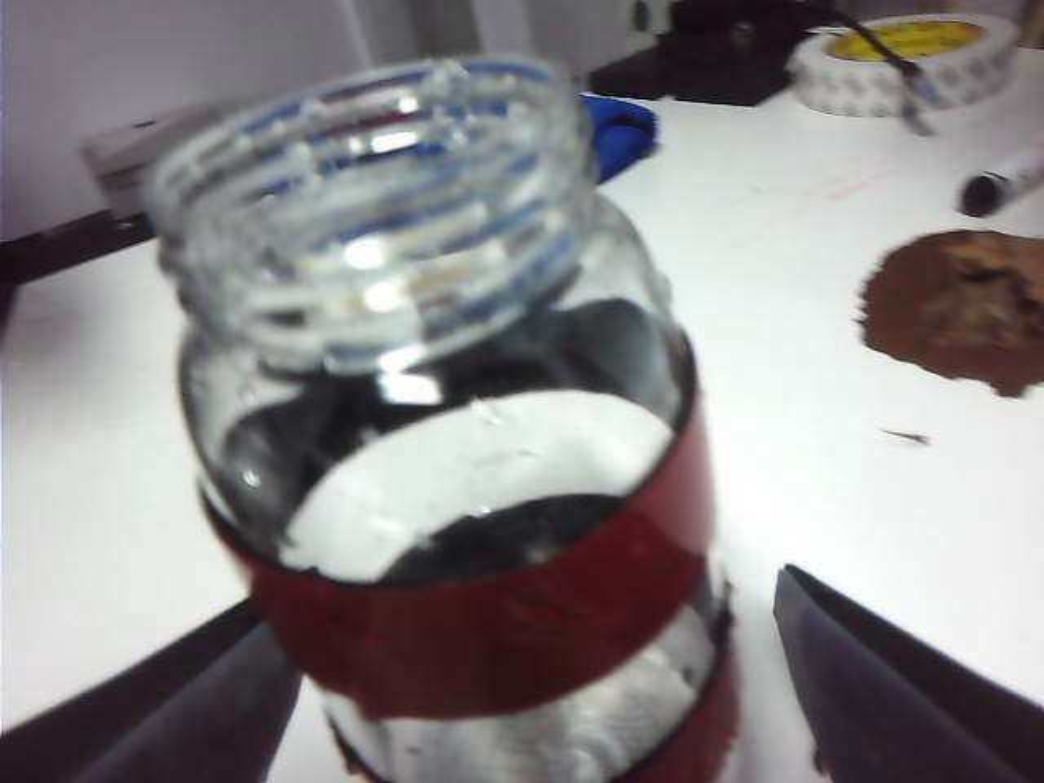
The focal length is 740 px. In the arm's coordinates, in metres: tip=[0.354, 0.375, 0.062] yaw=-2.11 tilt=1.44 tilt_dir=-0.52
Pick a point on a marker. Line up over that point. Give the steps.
Marker: at (1017, 175)
Where the gripper would land: below the image
Offset right in the image ≈ 0.194 m
Offset up in the image ≈ 0.242 m
Image right, in the arm's axes = (cos(yaw), sin(yaw)) = (cos(-2.11), sin(-2.11)) = (-0.513, -0.858)
Image up, in the arm's axes = (-sin(yaw), cos(yaw)) = (0.858, -0.513)
Move = offset right · image right + offset up · image up = 0.194 · (-0.513, -0.858) + 0.242 · (0.858, -0.513) = (0.108, -0.291) m
Target = tip + move = (0.354, 0.375) + (0.108, -0.291) = (0.462, 0.084) m
Length of the move = √(0.108² + (-0.291)²) = 0.310 m
Lined up to begin with (within 0.02 m)? 0.310 ≥ 0.02, so no
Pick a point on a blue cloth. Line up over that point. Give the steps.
Blue cloth: at (625, 126)
Where the gripper would land: below the image
Offset right in the image ≈ 0.045 m
Offset up in the image ≈ 0.367 m
Image right, in the arm's axes = (cos(yaw), sin(yaw)) = (cos(-2.11), sin(-2.11)) = (-0.513, -0.858)
Image up, in the arm's axes = (-sin(yaw), cos(yaw)) = (0.858, -0.513)
Move = offset right · image right + offset up · image up = 0.045 · (-0.513, -0.858) + 0.367 · (0.858, -0.513) = (0.292, -0.227) m
Target = tip + move = (0.354, 0.375) + (0.292, -0.227) = (0.646, 0.148) m
Length of the move = √(0.292² + (-0.227)²) = 0.370 m
Lined up to begin with (within 0.02 m)? 0.370 ≥ 0.02, so no
